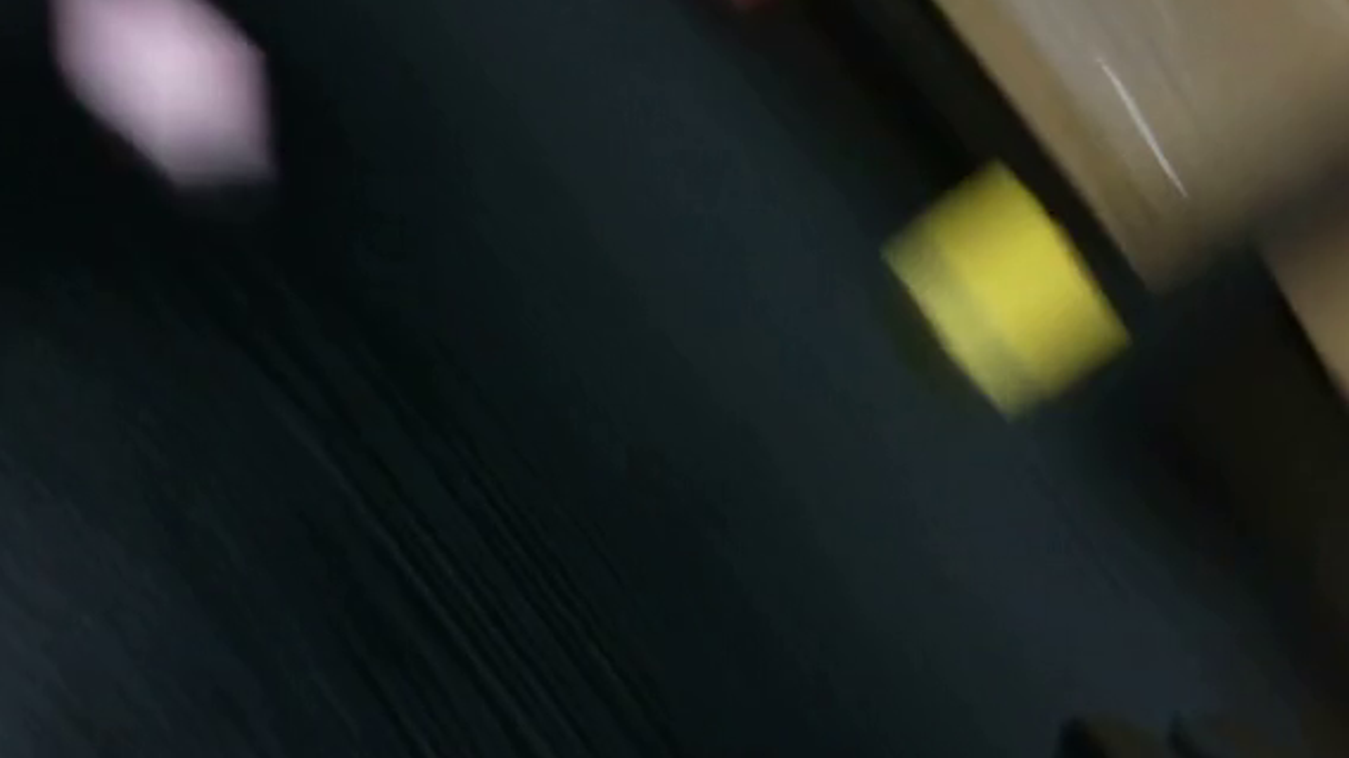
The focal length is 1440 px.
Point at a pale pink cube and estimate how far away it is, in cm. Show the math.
Location: (153, 60)
Opposite edges: (109, 127), (222, 15)
Apparent size = √((222 - 109)² + (127 - 15)²) = 159 px
Real size ≈ 5.4 cm
Depth = focal length · real size / apparent size = 1440 · 5.4 / 159 = 48.9 cm
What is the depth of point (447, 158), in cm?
48.5
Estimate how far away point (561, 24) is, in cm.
50.1
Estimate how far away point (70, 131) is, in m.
0.473
